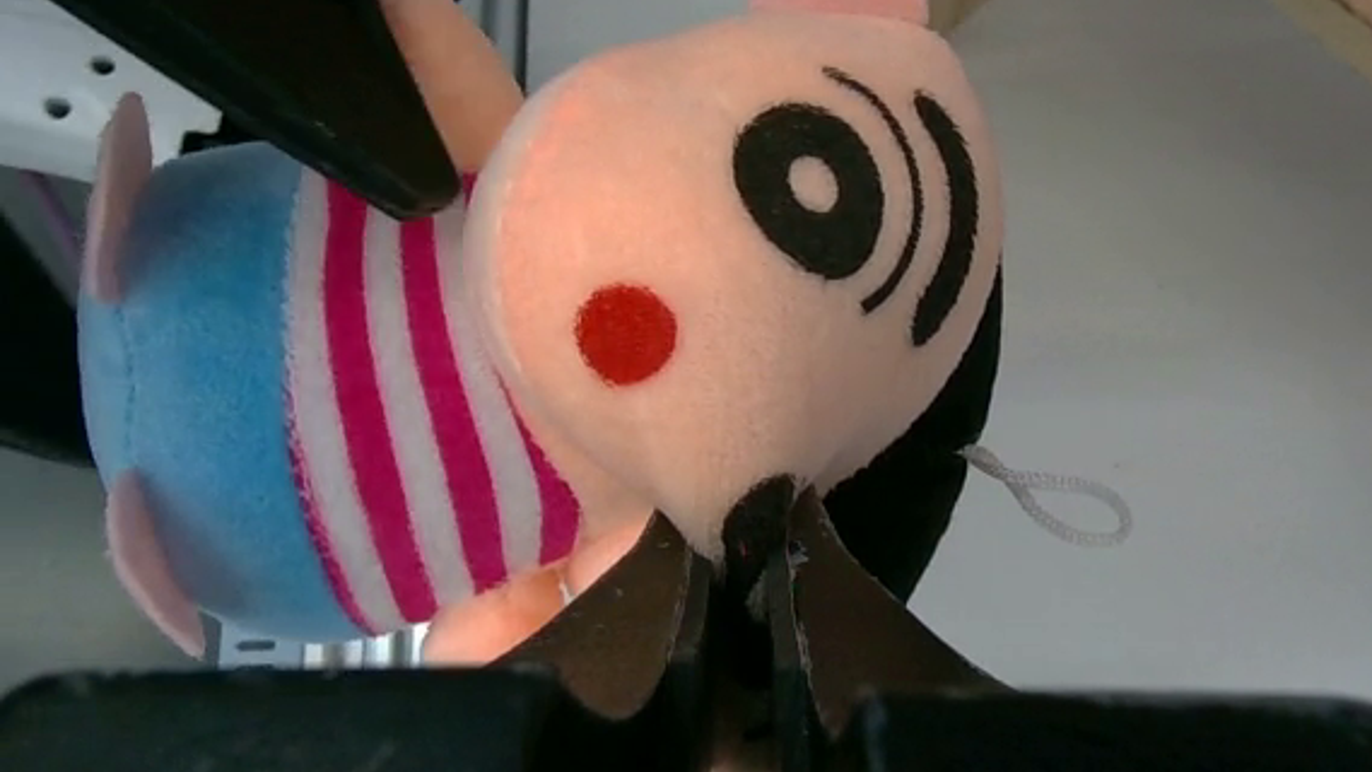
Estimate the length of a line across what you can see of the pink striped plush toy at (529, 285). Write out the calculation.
True span ~ 13.4 cm
Endpoints: (80, 330), (999, 238)
Span in pixels = sqrt((999 - 80)**2 + (330 - 238)**2) = 924 px
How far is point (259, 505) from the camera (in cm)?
13.3
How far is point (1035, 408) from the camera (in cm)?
42.7
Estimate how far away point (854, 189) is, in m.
0.122
